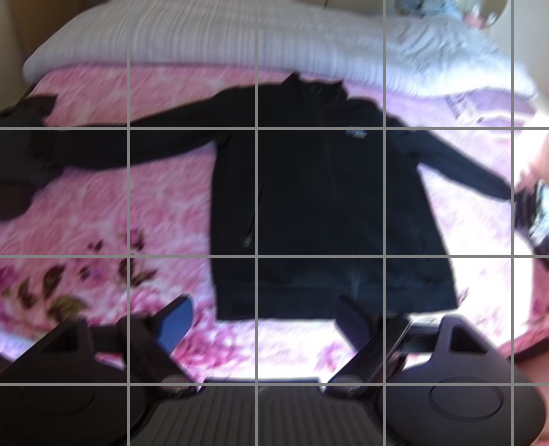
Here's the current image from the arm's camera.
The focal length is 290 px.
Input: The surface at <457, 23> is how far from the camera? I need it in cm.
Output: 96.2 cm
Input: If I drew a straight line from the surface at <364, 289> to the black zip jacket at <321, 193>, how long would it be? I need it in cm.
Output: 20.6 cm
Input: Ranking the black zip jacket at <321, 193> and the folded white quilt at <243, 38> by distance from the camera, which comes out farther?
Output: The folded white quilt
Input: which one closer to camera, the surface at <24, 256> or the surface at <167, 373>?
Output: The surface at <167, 373>
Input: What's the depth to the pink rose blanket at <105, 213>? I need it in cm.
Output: 47.9 cm
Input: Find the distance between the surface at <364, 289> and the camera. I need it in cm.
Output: 48.9 cm
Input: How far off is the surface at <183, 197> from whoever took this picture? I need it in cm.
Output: 53.0 cm
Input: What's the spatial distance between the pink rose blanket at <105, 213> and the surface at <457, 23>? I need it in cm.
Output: 163.8 cm
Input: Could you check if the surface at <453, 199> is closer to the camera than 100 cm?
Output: Yep
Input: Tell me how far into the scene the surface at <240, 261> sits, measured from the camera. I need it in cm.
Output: 47.4 cm
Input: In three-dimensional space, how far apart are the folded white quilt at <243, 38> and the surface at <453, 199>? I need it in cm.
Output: 74.7 cm
